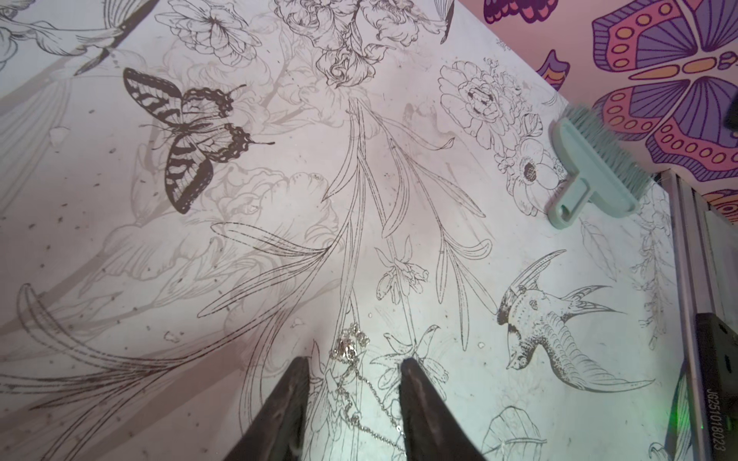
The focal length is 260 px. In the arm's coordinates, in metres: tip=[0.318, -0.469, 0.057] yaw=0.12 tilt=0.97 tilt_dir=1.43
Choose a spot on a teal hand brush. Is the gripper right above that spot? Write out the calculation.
Teal hand brush: at (608, 181)
Going straight down, the gripper lands at: (328, 368)
Gap right in the image ≈ 0.306 m
Gap up in the image ≈ 0.168 m
Image right, in the arm's axes = (cos(yaw), sin(yaw)) = (cos(0.12), sin(0.12)) = (0.993, 0.120)
Image up, in the arm's axes = (-sin(yaw), cos(yaw)) = (-0.120, 0.993)
Move = gap right × image right + gap up × image up = 0.306 × (0.993, 0.120) + 0.168 × (-0.120, 0.993) = (0.284, 0.204) m
Target = tip + move = (0.318, -0.469) + (0.284, 0.204) = (0.602, -0.265) m
Length of the move = √(0.284² + 0.204²) = 0.350 m
Lined up (within 0.02 m)? 0.350 ≥ 0.02, so no
